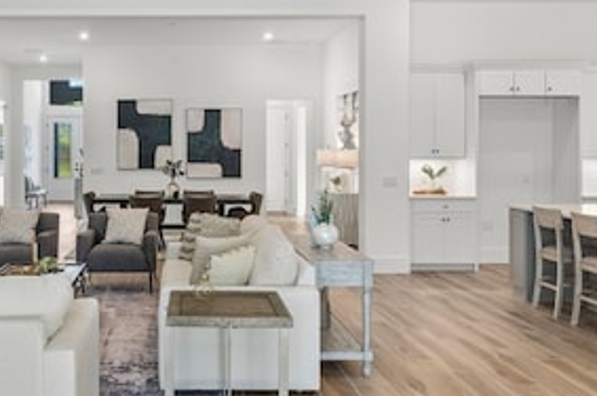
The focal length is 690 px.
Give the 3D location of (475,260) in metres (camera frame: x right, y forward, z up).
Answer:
(1.83, 7.91, -0.64)

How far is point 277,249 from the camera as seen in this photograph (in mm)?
4003

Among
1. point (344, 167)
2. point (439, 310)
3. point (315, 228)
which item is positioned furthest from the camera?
point (344, 167)

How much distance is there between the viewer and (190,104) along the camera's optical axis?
1106 cm

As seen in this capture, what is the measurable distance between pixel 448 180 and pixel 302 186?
421 centimetres

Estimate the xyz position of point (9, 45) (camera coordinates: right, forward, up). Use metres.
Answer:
(-4.49, 10.10, 2.38)

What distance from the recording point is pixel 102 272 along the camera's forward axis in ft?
20.8

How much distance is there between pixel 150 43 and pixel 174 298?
8.15 metres

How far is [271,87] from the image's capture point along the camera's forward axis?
11.3 m

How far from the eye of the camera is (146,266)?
622 centimetres

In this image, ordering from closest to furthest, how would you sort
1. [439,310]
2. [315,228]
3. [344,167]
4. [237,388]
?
[237,388] → [315,228] → [439,310] → [344,167]

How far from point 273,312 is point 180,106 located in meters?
8.28

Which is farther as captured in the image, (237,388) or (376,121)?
(376,121)

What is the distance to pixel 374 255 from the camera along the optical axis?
7674 millimetres

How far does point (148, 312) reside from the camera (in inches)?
219

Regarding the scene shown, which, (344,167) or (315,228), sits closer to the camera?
(315,228)

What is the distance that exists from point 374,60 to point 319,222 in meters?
3.24

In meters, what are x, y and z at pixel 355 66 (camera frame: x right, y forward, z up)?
(0.70, 9.13, 1.72)

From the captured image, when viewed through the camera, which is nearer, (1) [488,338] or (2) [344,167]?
(1) [488,338]

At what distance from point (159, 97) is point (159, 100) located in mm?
39

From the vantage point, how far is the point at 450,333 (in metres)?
5.39

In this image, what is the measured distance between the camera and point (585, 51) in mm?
8436

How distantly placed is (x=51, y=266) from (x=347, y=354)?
2179 mm
